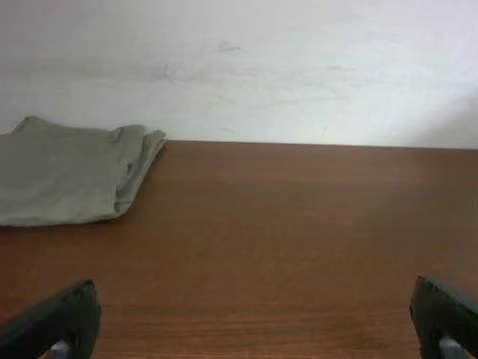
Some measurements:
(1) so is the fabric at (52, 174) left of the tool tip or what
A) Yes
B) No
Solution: A
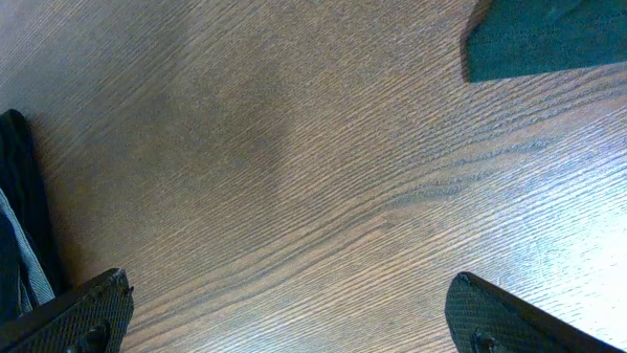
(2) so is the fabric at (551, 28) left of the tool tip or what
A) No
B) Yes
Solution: A
